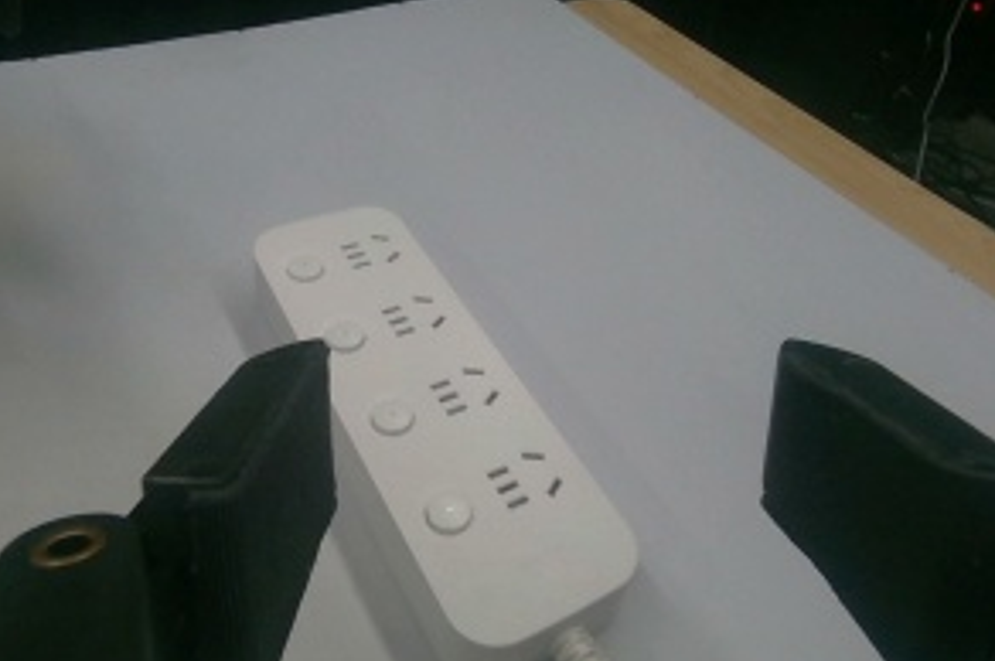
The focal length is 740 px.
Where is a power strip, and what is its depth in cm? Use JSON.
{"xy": [499, 526], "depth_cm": 23.5}
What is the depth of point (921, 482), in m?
0.073
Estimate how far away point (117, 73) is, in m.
0.451
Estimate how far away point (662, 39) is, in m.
0.584
